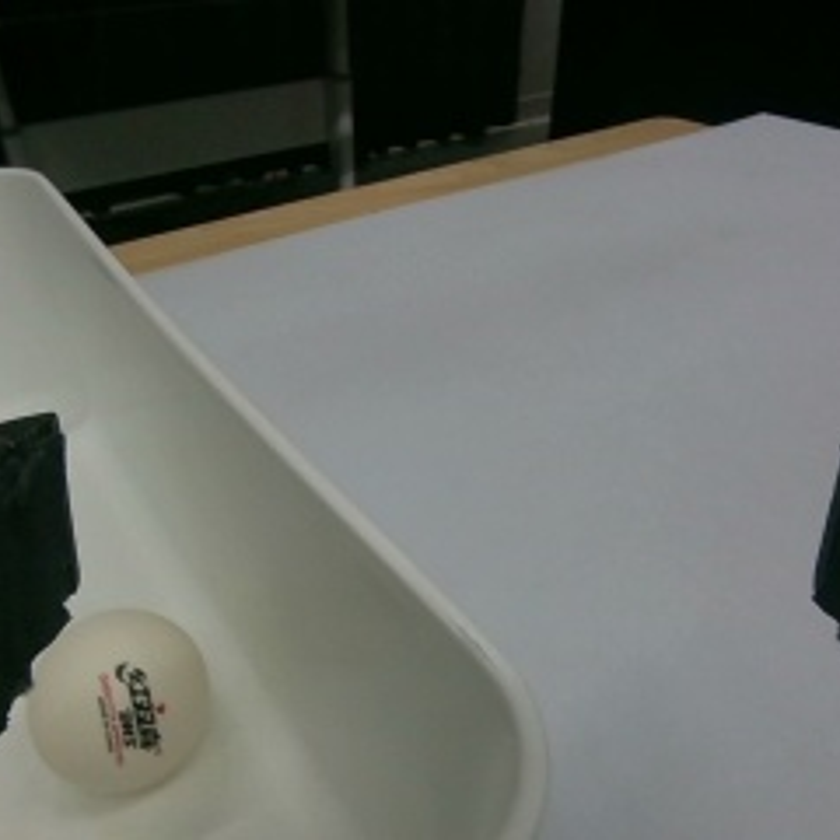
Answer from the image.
Query: How broad is the white printed ping-pong ball? Measure in mm. Reply in plain English.
Result: Around 38 mm, I'd say.
Query: What's the depth of the white tray in this frame? Measure in mm. Reply in plain English.
Result: Somewhere near 120 mm.
